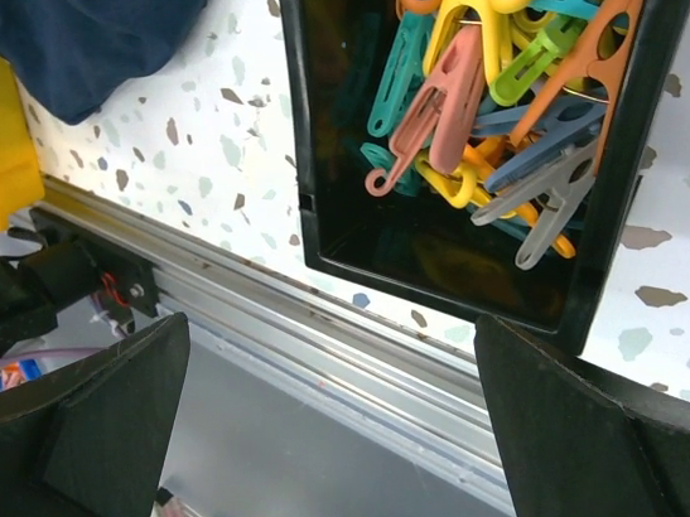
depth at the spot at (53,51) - 37 cm
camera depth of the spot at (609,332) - 25 cm
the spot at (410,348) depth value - 34 cm
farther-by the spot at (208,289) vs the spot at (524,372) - 33 cm
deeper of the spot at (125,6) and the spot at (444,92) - the spot at (125,6)
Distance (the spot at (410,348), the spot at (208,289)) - 20 cm
